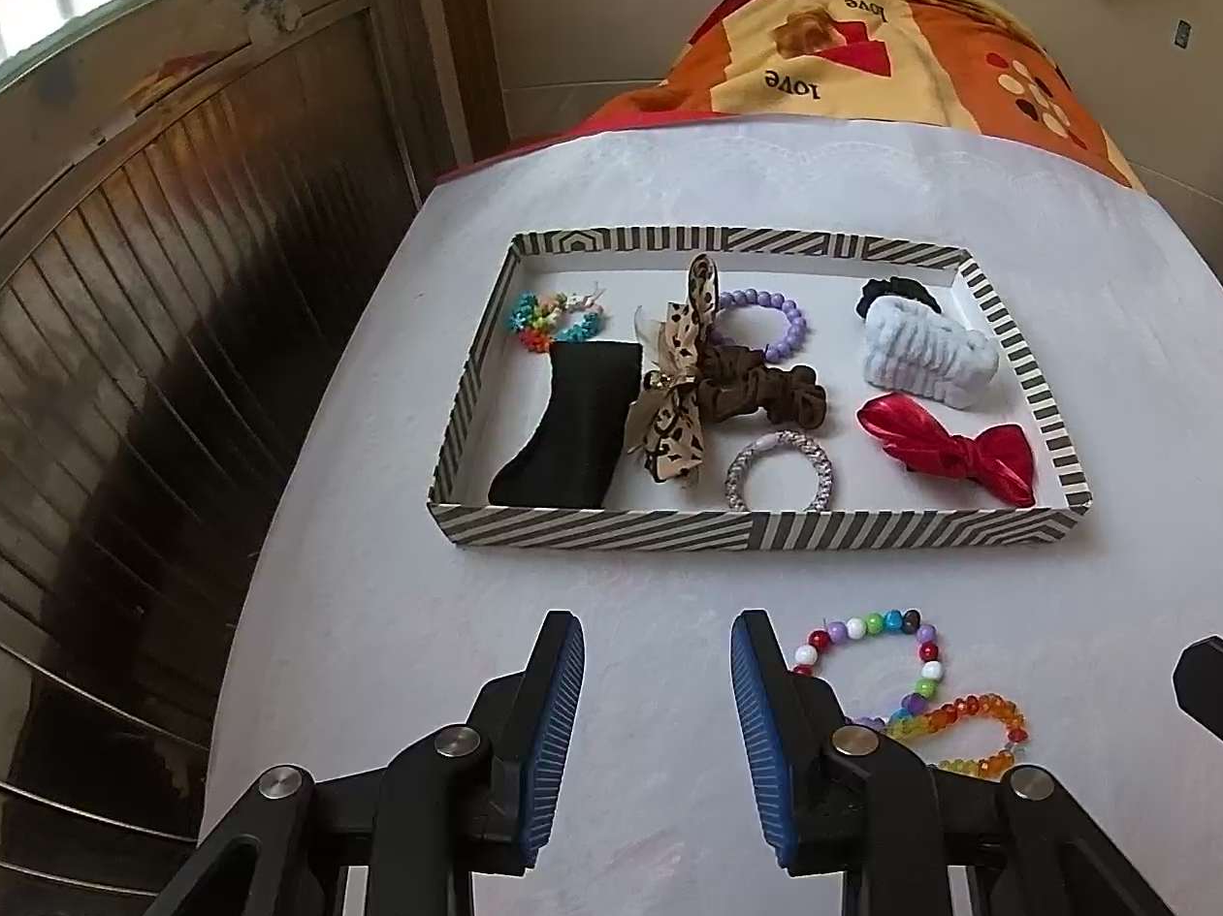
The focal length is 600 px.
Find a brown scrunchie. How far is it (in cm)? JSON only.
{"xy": [736, 382], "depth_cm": 31.5}
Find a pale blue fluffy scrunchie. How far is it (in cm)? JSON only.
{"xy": [919, 351], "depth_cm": 30.5}
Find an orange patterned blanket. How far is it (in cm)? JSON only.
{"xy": [828, 36], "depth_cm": 50.0}
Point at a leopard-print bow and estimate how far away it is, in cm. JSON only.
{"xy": [666, 417], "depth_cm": 29.3}
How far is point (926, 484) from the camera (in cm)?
29.7
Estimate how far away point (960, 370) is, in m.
0.301
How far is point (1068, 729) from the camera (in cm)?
21.5
